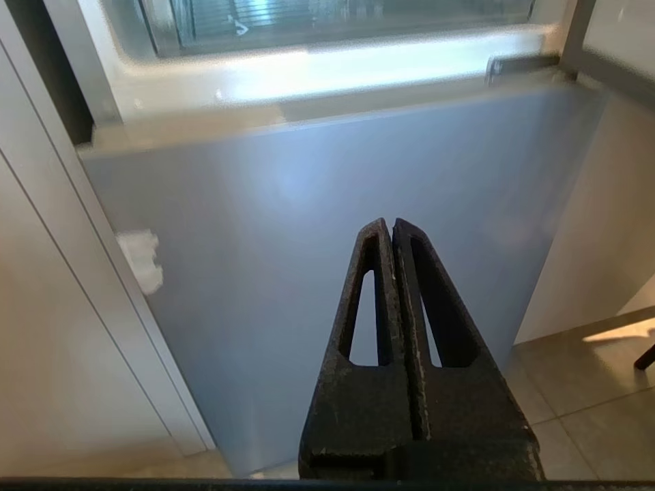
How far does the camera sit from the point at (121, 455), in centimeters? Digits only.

89.8

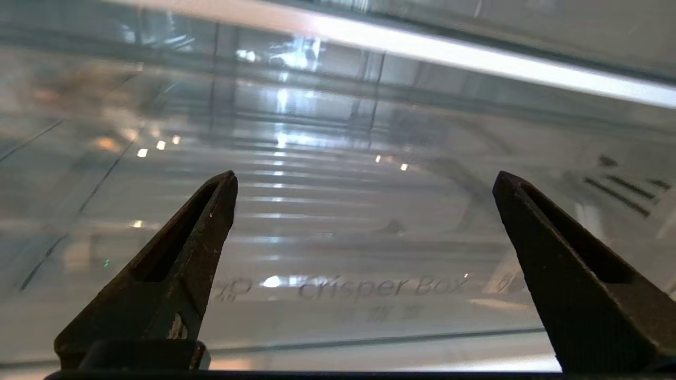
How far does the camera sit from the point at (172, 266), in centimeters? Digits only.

7.7

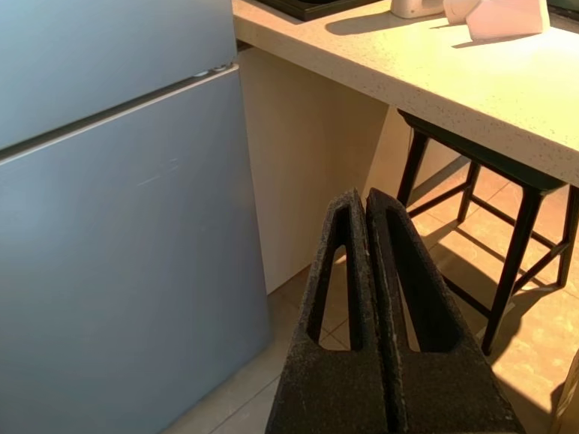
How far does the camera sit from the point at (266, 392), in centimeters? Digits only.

116.4

